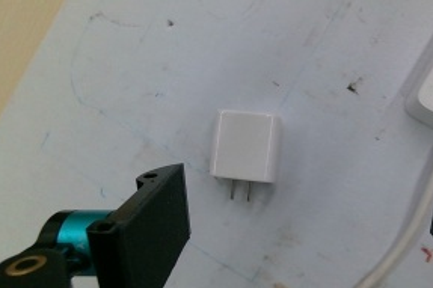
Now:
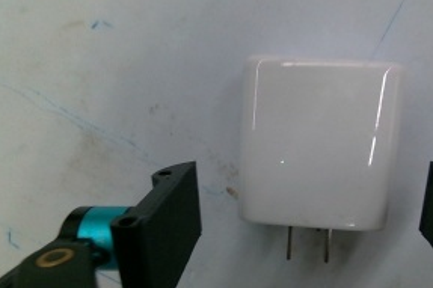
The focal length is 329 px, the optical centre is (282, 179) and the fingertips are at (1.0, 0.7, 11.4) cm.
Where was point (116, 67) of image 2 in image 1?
[164, 113]
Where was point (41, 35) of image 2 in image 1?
[133, 98]
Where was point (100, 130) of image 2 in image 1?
[152, 141]
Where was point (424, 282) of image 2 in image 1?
[303, 222]
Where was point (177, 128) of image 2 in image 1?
[188, 141]
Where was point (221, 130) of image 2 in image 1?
[207, 142]
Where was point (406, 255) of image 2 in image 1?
[294, 207]
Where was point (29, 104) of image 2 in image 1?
[122, 128]
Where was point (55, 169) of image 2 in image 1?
[128, 158]
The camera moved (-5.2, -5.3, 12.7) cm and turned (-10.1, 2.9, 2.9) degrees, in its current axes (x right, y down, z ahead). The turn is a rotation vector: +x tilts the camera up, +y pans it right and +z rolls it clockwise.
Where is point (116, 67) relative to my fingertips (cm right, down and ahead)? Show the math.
Match in image 1: (164, 113)
Lens distortion: small, but the point shifts too little to triangulate reliably
Estimated depth ≈ 11.9 cm
Right of the camera = (x - centre x) × depth / focal length = (116 - 282) × 11.9 / 329 = -6.0 cm
Down from the camera = (y - centre y) × depth / focal length = (67 - 179) × 11.9 / 329 = -4.1 cm
Offset = (right, down, depth) - fingertips = (-6.0, -4.1, 11.9) - (1.0, 0.7, 11.4) = (-7.0, -4.8, 0.5) cm
Is that point where the fingertips would close? no
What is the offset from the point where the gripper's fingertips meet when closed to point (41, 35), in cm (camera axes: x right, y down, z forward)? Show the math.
Match in image 1: (133, 98)
Lens distortion: small
With the camera's turn undone = (133, 98) rotated by (10.1, -2.9, -2.9) degrees = (97, 39)
Parallax in x = 97 - 41 = 56 px
Pixels from centre = 97 - 282 = -185 px
Depth = (focal length × move right - pixels from centre × move ahead) / parallax = (329 × (-5.2) - (-185) × 12.7) / 56 = (-1710.8 - (-2349.5)) / 56 = 638.7 / 56 = 11.4 cm
Right of the camera ≈ -8.5 cm
Down from the camera ≈ -5.1 cm
Offset = (right, down, depth) - fingertips = (-8.5, -5.1, 11.4) - (1.0, 0.7, 11.4) = (-9.5, -5.8, 0.0) cm
Is that point where the fingertips would close? no
